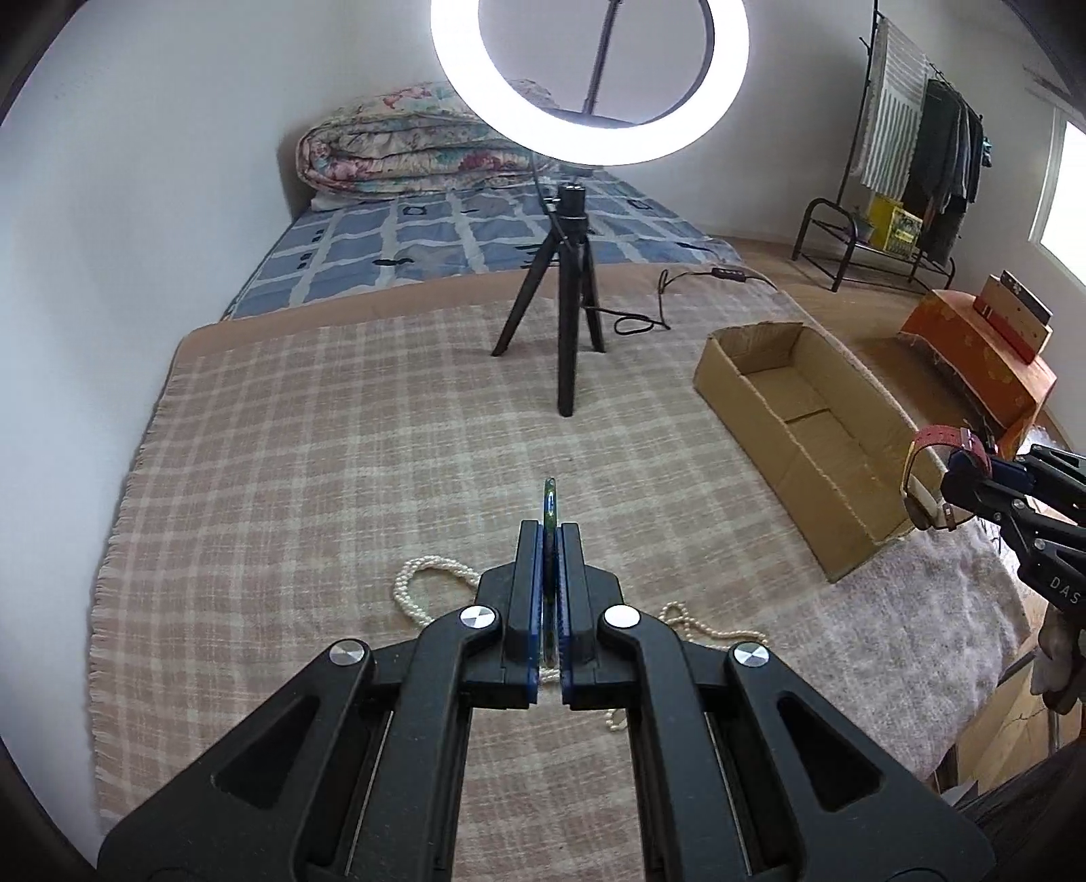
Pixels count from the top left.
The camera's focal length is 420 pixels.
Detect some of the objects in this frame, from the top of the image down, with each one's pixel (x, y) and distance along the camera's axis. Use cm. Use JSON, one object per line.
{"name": "floral blanket", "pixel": [421, 138], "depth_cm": 85.7}
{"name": "black tripod", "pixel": [567, 236], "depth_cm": 32.6}
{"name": "blue bed", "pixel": [405, 239], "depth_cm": 70.7}
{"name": "brown cardboard box", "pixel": [831, 445], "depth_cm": 36.7}

